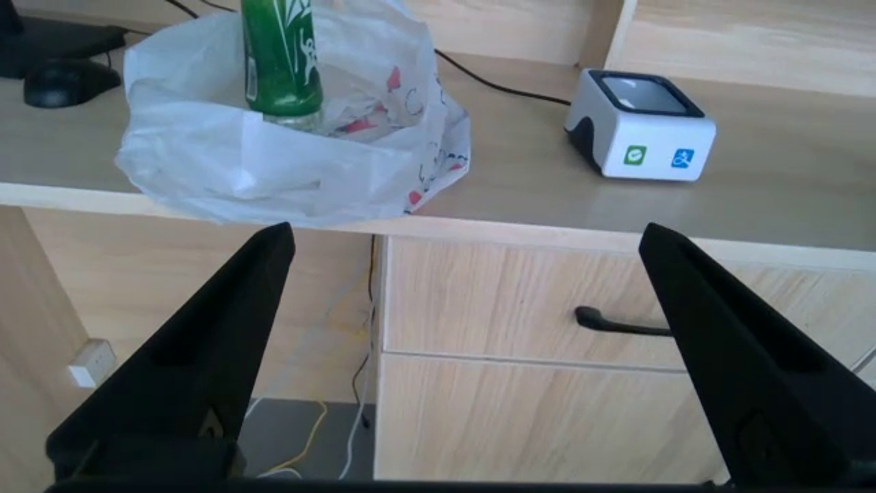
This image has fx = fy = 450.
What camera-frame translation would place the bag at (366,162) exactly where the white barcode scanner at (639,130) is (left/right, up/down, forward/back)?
7.7 inches right, then 2.0 inches up, then 4.8 inches forward
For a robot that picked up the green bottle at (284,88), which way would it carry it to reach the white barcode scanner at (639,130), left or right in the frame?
Right
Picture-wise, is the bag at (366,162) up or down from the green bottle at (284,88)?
Down
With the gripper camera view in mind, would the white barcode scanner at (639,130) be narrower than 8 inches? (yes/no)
Yes
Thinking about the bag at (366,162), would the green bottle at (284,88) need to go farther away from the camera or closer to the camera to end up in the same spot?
Closer
